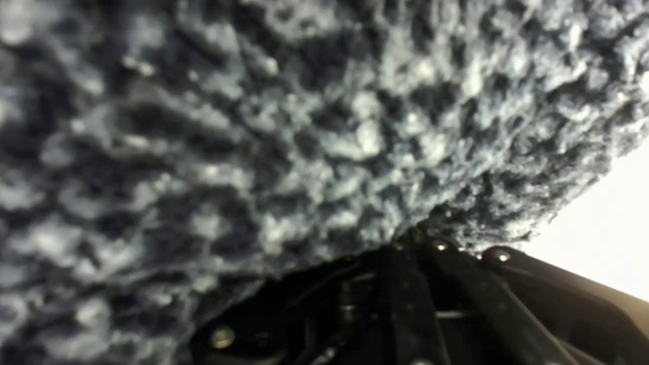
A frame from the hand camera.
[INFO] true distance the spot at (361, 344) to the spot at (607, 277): 28.6 cm
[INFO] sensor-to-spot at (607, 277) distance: 28.2 cm
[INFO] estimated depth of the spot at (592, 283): 10.6 cm
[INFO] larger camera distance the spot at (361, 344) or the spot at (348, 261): The spot at (348, 261)
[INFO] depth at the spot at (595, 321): 9.7 cm
